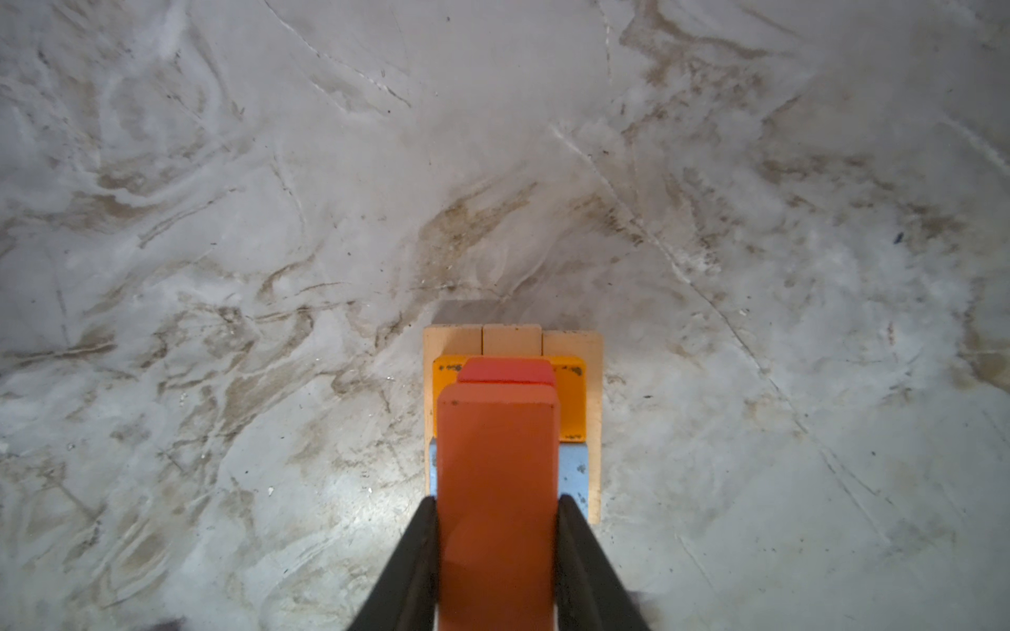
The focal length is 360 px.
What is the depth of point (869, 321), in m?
0.152
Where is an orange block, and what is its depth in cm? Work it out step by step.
Position in the image: (500, 421)
Opposite edges: (437, 506), (556, 507)
Apparent size = √((556 − 437)² + (507 − 506)²) = 119 px
Real size ≈ 2.8 cm
Distance from the camera = focal length × real size ÷ apparent size = 360 × 2.8 ÷ 119 = 8.5 cm
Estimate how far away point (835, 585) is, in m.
0.159
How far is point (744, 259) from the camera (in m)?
0.153
